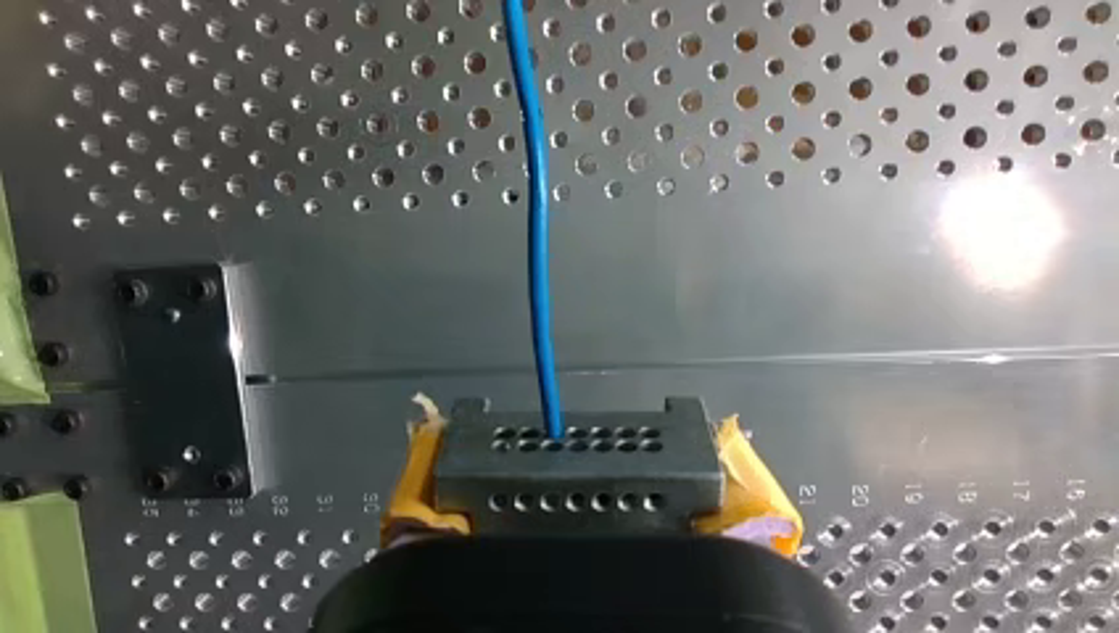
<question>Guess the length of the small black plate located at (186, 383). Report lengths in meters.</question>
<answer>I'd say 0.097 meters.</answer>
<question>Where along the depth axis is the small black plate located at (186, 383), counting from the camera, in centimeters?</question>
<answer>About 33.2 centimeters.</answer>
